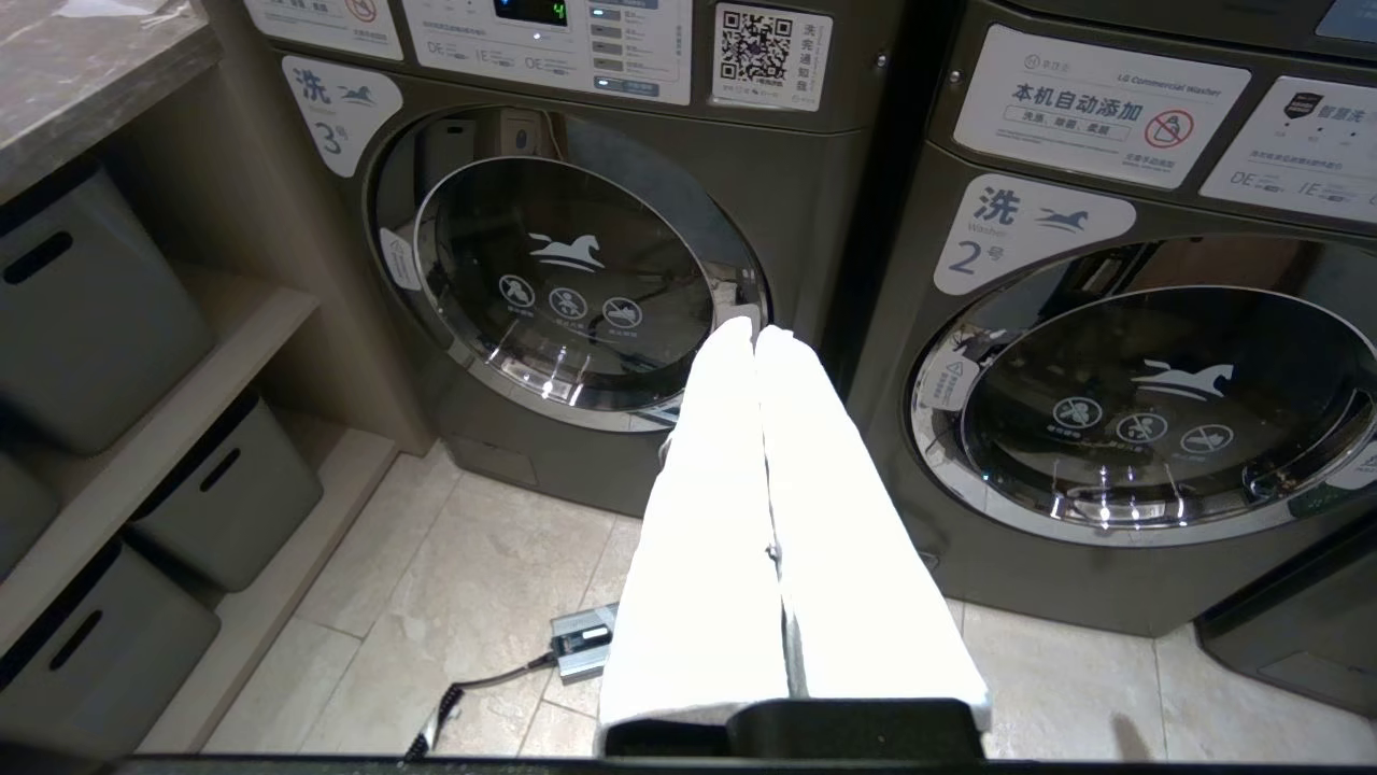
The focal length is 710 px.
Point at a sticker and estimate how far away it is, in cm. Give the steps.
Position in the image: (1102, 111)
Edges: (969, 87), (1215, 130)
Size in pixels = √((1215 − 969)² + (130 − 87)²) = 250 px
Physical size ≈ 19.2 cm
Distance = focal length × physical size ÷ size in pixels = 710 × 19.2 ÷ 250 = 54.5 cm
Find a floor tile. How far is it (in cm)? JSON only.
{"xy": [1068, 674], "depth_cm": 121.0}
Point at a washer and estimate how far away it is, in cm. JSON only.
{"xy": [1111, 396], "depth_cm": 82.6}
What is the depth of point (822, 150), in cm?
68.5
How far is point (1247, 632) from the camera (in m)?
1.141
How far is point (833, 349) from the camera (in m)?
0.948
